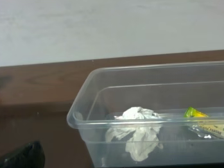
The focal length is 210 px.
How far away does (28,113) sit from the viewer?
1.448 feet

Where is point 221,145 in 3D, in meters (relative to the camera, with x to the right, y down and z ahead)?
(0.122, 0.069, 0.216)

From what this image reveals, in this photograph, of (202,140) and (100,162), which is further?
(100,162)

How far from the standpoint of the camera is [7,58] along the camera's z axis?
68.3 cm

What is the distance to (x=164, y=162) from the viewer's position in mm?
241

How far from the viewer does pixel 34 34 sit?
0.631 m

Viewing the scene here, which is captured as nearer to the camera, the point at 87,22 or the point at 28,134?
the point at 28,134

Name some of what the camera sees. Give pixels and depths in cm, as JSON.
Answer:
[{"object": "white wall", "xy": [146, 7], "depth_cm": 54.4}]

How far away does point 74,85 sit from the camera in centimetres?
52.2

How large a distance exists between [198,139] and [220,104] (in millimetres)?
145

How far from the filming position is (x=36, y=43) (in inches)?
25.39

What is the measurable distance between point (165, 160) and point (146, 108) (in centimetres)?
12.2

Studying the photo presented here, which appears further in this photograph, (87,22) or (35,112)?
(87,22)

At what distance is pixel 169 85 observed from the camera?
323 mm

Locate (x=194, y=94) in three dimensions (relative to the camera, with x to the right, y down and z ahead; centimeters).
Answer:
(13.5, 1.7, 32.5)

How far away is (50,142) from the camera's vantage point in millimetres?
357

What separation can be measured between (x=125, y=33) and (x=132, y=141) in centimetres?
41.3

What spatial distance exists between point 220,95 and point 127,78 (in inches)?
6.07
